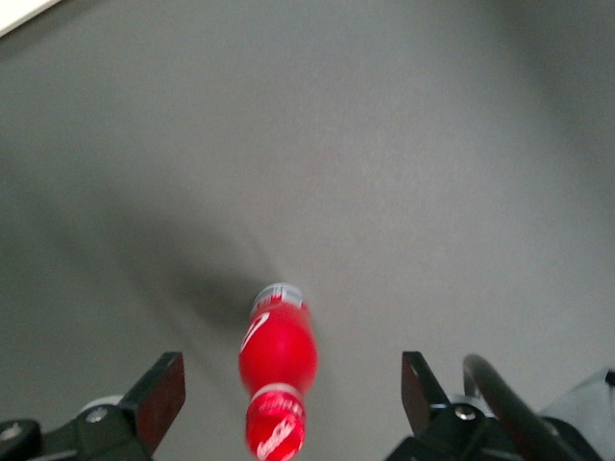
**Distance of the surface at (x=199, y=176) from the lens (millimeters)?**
It's about 320 millimeters away.

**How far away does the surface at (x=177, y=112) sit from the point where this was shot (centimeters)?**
Roughly 31.3 centimeters from the viewpoint.

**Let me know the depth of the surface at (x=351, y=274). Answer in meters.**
Roughly 0.344 meters from the viewpoint.

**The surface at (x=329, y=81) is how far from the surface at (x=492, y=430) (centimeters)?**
Somewhere around 29.6 centimeters.

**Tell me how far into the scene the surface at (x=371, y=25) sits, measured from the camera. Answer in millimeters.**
Roughly 323 millimeters from the viewpoint.

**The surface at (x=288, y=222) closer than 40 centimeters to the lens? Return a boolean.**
true

